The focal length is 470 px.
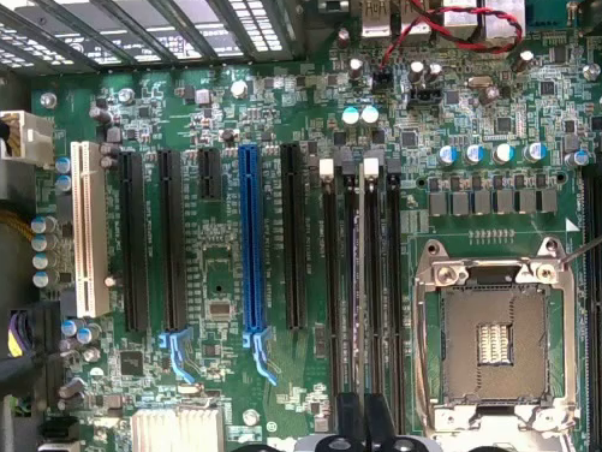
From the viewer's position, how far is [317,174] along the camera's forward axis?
236 millimetres

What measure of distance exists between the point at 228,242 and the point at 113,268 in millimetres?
62

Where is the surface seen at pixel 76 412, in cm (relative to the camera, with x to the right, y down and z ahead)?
(-11.8, 9.8, 25.1)

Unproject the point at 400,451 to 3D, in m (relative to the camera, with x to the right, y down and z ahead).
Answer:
(0.021, 0.048, 0.098)

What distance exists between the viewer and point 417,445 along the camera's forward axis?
101 millimetres

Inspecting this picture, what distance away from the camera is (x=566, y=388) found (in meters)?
0.221

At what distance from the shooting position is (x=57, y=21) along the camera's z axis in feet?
0.630

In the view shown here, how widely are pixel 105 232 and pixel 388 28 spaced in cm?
17.1

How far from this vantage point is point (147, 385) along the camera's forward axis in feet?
0.811

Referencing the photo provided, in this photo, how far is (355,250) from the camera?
0.228 metres

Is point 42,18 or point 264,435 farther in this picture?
point 264,435

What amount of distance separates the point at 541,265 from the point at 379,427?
0.475 ft

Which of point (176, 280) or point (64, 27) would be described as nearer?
point (64, 27)

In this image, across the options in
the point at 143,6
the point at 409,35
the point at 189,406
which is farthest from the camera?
the point at 189,406

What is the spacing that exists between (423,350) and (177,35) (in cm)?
18.5

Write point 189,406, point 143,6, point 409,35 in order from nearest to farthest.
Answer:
point 143,6 → point 409,35 → point 189,406

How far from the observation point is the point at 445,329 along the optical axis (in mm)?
228

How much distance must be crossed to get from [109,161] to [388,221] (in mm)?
140

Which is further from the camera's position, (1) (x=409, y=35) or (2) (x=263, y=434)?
(2) (x=263, y=434)

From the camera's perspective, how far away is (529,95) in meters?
0.223

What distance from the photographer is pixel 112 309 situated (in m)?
0.248

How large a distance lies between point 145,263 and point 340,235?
10.0 cm

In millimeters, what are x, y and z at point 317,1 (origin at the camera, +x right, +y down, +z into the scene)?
(8, -102, 215)
